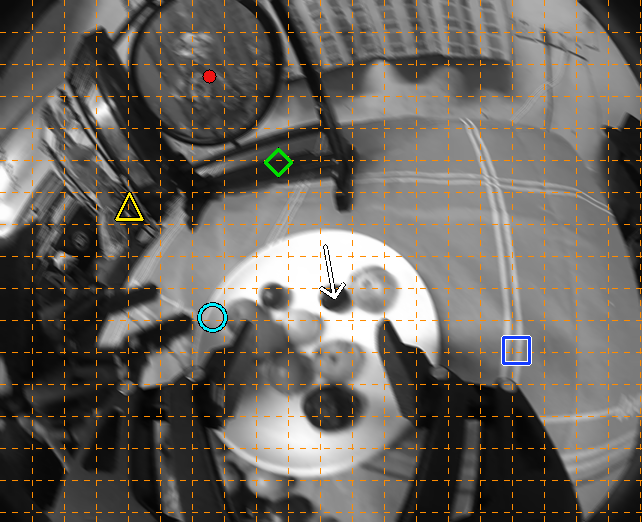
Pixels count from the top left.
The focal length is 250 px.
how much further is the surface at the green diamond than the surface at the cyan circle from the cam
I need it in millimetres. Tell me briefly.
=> 120 mm more distance.
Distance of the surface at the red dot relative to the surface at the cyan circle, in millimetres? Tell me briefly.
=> Roughly 349 mm in a straight line.
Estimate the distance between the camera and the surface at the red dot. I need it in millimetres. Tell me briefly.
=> Estimated at 268 mm.
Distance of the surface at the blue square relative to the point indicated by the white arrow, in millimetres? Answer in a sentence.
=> They're about 186 mm apart.
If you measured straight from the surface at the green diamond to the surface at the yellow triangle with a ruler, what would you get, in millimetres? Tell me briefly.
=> Roughly 1927 mm in a straight line.
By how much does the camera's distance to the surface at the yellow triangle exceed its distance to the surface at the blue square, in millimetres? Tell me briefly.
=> Something like 1419 mm.
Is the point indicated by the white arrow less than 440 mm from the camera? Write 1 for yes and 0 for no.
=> 1
